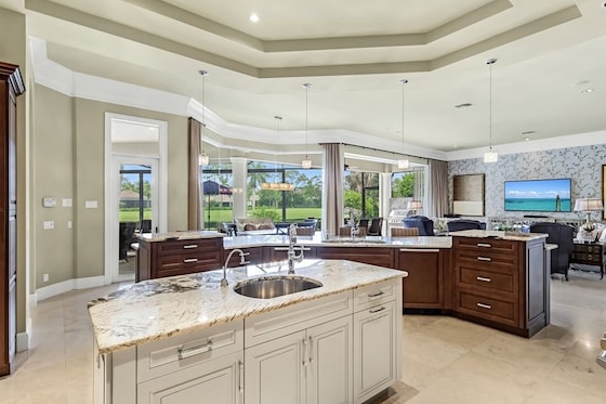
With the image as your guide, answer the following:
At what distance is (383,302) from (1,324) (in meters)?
2.86

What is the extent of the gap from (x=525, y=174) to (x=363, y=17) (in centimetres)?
850

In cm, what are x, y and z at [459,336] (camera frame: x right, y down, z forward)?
(159, 136, 326)

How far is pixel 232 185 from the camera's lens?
9213 mm

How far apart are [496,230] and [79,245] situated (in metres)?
5.91

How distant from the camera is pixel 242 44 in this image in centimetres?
361

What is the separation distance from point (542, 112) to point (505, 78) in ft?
7.82

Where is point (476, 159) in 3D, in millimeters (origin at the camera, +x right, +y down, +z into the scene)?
(5632, -1356, 10517)

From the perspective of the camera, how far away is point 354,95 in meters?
5.60

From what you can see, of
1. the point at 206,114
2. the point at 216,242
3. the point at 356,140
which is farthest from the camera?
the point at 356,140

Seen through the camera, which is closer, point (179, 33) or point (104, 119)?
point (179, 33)

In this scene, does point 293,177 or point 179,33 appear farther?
point 293,177

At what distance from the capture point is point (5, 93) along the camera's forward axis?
2606 mm

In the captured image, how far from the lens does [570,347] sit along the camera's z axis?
2.98 metres

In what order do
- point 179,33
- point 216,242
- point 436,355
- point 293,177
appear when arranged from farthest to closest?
1. point 293,177
2. point 216,242
3. point 179,33
4. point 436,355

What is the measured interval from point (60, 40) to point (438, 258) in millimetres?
4578

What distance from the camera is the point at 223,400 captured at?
1.43 m

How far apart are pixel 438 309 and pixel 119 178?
5209mm

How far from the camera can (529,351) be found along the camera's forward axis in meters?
2.91

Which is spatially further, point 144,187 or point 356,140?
point 356,140

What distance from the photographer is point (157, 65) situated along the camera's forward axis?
3.88 m

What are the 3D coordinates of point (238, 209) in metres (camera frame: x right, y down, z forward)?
(-1.75, 0.22, 9.14)

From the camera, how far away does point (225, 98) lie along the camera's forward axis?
233 inches
